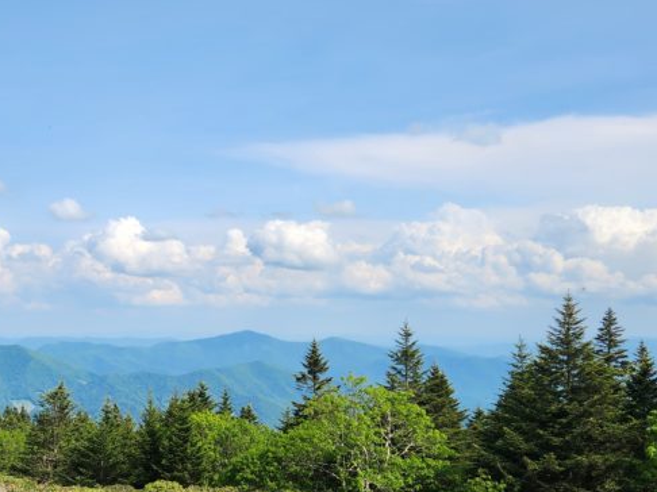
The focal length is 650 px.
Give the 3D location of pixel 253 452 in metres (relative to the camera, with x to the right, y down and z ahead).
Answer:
(-4.13, 11.32, 33.90)

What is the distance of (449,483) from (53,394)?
35.9m

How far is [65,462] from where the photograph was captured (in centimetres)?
4815

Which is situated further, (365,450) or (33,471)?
(33,471)

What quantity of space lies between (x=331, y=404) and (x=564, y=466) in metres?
10.6

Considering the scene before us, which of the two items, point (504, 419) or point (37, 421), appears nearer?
point (504, 419)

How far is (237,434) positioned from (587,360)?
2225 centimetres

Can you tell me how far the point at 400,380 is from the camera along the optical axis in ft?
184

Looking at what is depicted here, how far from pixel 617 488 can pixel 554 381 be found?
18.2 feet

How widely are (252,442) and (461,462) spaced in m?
15.6

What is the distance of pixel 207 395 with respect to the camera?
5573 centimetres

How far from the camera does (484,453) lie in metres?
31.1

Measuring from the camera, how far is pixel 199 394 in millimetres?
52941

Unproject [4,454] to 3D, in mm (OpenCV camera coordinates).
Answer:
(-31487, 20462, 56559)

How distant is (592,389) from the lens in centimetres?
3160

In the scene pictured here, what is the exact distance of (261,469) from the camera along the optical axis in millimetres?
33063

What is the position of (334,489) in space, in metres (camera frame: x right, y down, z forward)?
(0.21, 12.47, 32.09)

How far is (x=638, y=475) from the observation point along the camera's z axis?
2988 centimetres

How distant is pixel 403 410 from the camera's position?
33.7 m

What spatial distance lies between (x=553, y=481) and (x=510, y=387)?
211 inches

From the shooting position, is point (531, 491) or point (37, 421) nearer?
point (531, 491)
